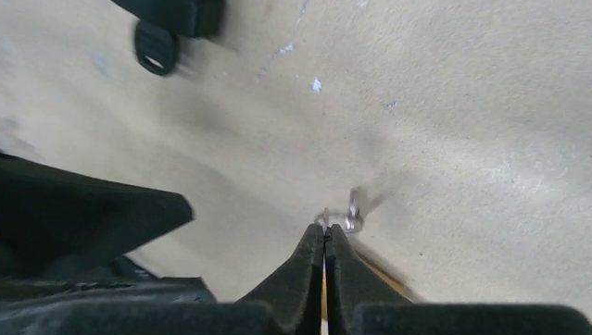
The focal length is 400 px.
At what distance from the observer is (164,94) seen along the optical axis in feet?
0.81

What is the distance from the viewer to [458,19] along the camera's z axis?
0.489 feet

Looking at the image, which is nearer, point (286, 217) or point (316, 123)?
point (316, 123)

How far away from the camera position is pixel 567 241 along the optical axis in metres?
0.16

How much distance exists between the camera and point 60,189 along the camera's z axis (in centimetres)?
17.7

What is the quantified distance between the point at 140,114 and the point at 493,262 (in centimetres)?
22.5

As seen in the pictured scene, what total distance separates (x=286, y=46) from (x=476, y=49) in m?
0.08

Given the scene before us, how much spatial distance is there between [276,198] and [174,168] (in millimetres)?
79

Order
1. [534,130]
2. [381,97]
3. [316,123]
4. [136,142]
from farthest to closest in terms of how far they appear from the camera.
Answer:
1. [136,142]
2. [316,123]
3. [381,97]
4. [534,130]

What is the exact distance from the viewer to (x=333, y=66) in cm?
18.3

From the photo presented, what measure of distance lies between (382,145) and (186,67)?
116mm

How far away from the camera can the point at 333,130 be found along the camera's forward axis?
19.9 centimetres

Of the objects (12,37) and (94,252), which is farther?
(12,37)

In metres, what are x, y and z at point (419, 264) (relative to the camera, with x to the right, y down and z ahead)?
(0.066, 0.052, 0.208)

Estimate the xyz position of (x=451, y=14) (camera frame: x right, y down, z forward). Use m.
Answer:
(0.058, -0.058, 0.149)

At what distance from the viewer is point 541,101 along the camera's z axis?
146 mm

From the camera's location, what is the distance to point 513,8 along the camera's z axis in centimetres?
13.8

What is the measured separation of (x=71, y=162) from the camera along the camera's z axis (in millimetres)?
338

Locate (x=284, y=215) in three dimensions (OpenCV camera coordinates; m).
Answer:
(-0.006, 0.029, 0.243)

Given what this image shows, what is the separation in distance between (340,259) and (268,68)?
0.12 meters

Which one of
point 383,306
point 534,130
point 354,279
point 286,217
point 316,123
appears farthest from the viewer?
point 286,217

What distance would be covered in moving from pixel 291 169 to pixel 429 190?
2.99 inches
